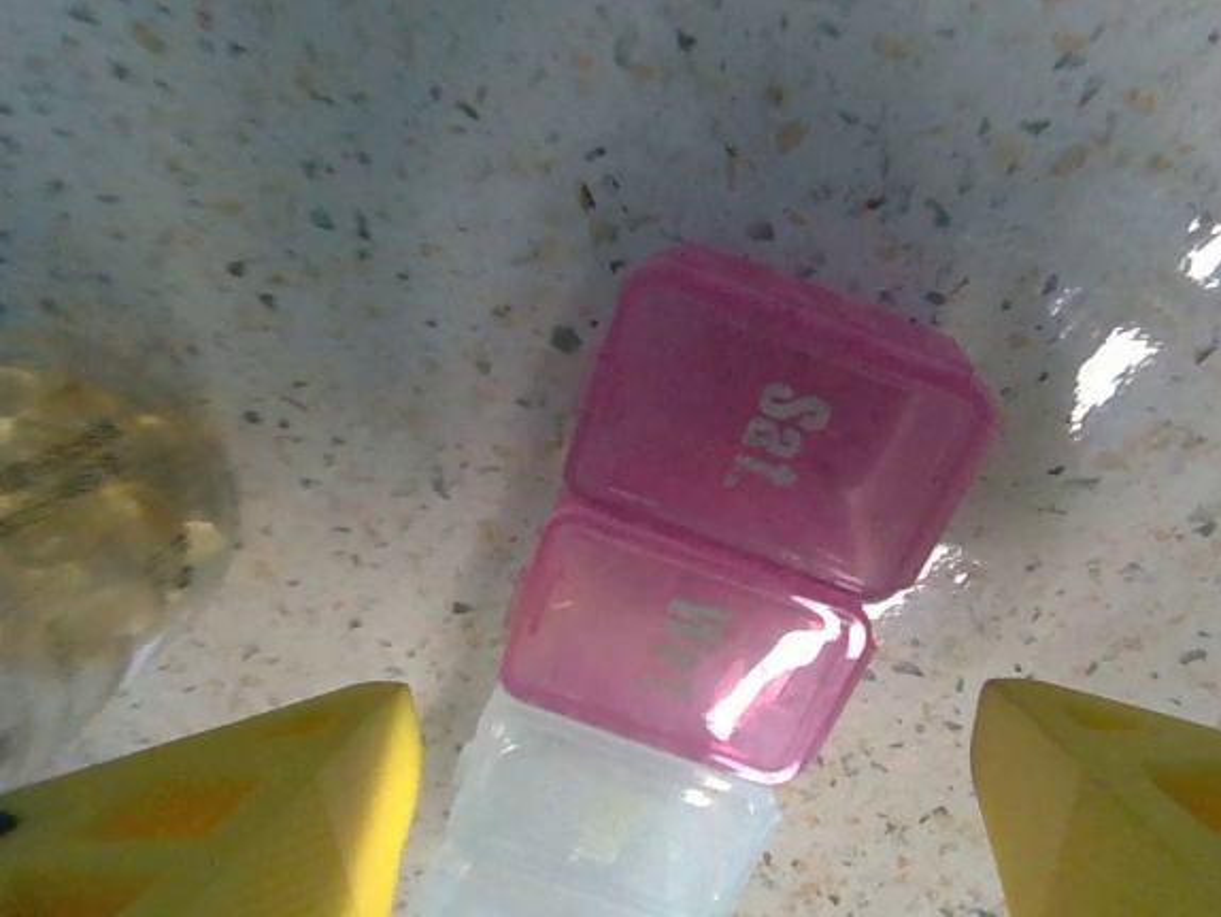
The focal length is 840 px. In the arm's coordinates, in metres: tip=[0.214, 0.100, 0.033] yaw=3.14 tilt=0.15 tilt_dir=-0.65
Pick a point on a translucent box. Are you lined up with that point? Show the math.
Translucent box: at (724, 577)
Spot straight below the gripper: (700, 696)
Gap right in the image ≈ 0.003 m
Gap up in the image ≈ 0.016 m
Image right, in the arm's axes = (cos(yaw), sin(yaw)) = (cos(3.14), sin(3.14)) = (-1.000, 0.002)
Image up, in the arm's axes = (-sin(yaw), cos(yaw)) = (-0.002, -1.000)
Move = gap right × image right + gap up × image up = 0.003 × (-1.000, 0.002) + 0.016 × (-0.002, -1.000) = (-0.003, -0.016) m
New position = tip + move = (0.214, 0.100) + (-0.003, -0.016) = (0.211, 0.084) m
Length of the move = √((-0.003)² + (-0.016)²) = 0.016 m
Lined up (within 0.02 m)? 0.016 < 0.02, so yes
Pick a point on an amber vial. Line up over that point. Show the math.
Amber vial: at (86, 513)
Spot straight below the gripper: (700, 696)
Gap right in the image ≈ -0.074 m
Gap up in the image ≈ 0.021 m
Image right, in the arm's axes = (cos(yaw), sin(yaw)) = (cos(3.14), sin(3.14)) = (-1.000, 0.002)
Image up, in the arm's axes = (-sin(yaw), cos(yaw)) = (-0.002, -1.000)
Move = gap right × image right + gap up × image up = -0.074 × (-1.000, 0.002) + 0.021 × (-0.002, -1.000) = (0.074, -0.021) m
New position = tip + move = (0.214, 0.100) + (0.074, -0.021) = (0.288, 0.079) m
Length of the move = √(0.074² + (-0.021)²) = 0.077 m
Lined up already (within 0.02 m)? 0.077 ≥ 0.02, so no
